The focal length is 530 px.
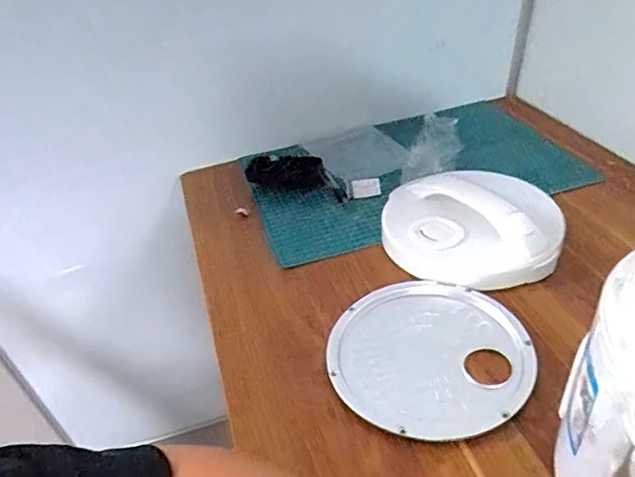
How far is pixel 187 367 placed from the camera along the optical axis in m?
1.023

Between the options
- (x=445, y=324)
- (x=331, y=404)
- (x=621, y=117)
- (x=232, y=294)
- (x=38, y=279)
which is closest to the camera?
(x=331, y=404)

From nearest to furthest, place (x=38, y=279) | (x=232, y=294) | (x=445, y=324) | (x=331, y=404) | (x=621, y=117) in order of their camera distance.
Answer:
(x=331, y=404) < (x=445, y=324) < (x=232, y=294) < (x=38, y=279) < (x=621, y=117)

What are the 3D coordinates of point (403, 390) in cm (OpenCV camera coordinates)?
(7.6, 13.4, 46.8)

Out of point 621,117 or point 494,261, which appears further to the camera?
point 621,117

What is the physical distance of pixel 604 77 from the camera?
0.962 m

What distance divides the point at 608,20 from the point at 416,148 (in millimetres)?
447

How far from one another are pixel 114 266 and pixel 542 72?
0.798 m

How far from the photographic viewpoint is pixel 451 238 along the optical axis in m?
0.583

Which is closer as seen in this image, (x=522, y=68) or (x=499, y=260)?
(x=499, y=260)

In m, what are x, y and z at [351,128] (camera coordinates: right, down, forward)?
(0.059, -0.187, 0.905)

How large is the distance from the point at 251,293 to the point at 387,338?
182 mm

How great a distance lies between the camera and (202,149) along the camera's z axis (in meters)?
0.763

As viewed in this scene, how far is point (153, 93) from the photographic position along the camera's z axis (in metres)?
0.543

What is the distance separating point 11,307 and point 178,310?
0.902ft

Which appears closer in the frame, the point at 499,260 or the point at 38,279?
the point at 499,260

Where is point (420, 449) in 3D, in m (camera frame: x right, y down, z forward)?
(0.082, 0.167, 0.421)

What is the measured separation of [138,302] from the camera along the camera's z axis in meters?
0.924

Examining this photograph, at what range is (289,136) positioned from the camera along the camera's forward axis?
33.48 inches

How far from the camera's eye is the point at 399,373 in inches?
19.14

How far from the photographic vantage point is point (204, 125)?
0.668 m

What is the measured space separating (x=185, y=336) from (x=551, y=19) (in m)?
0.831

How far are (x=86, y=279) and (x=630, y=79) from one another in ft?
3.354
